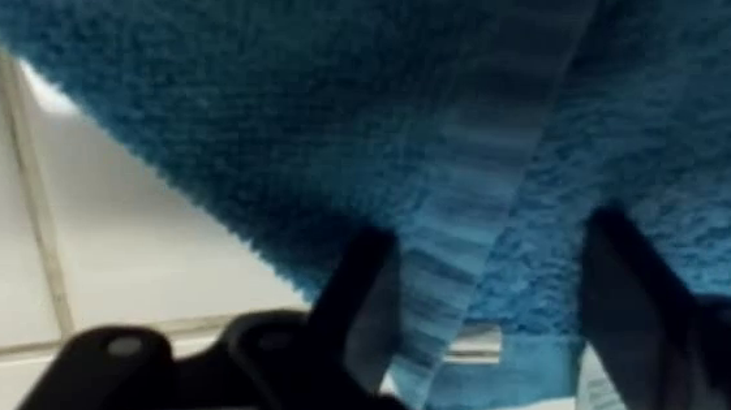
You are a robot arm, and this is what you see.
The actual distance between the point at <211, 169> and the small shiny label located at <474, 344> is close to 6.2 cm.
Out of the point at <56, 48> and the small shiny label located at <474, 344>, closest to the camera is the point at <56, 48>.
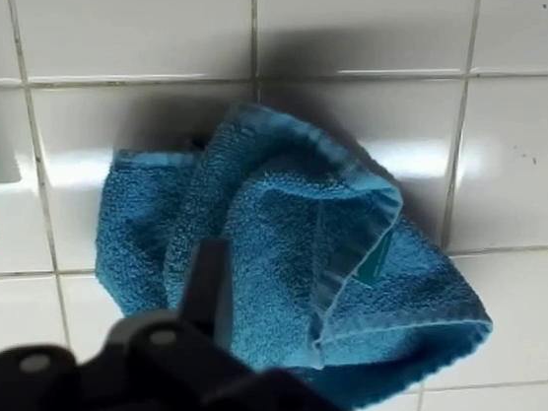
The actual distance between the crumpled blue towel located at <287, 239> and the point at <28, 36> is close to 15.6 cm.
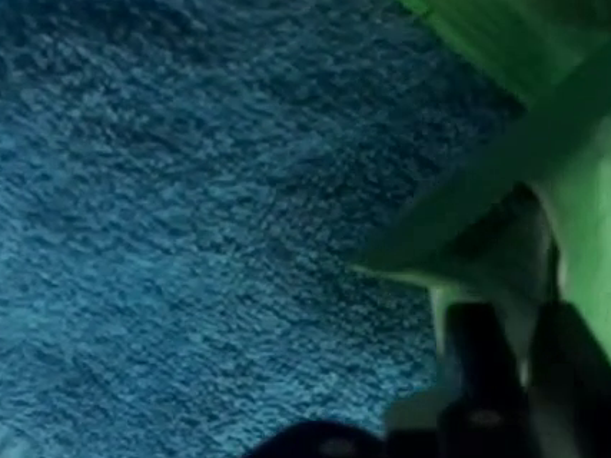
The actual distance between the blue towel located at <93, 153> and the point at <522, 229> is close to 8.9 cm.
